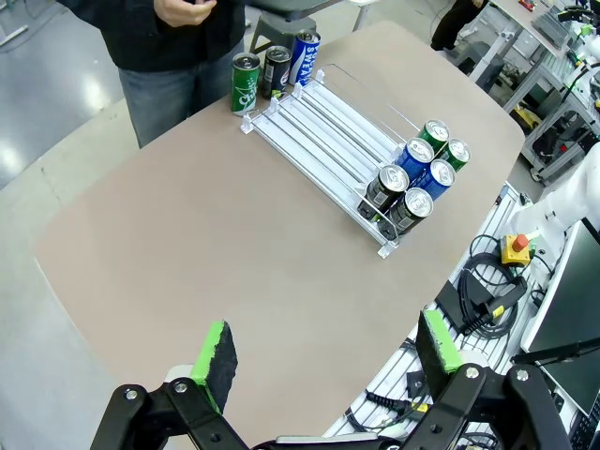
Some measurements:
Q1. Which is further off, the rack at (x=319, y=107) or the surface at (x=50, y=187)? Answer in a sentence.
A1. It's the surface at (x=50, y=187).

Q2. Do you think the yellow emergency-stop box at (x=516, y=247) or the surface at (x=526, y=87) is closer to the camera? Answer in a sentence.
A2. That's the yellow emergency-stop box at (x=516, y=247).

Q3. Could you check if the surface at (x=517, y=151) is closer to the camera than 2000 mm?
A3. Yes.

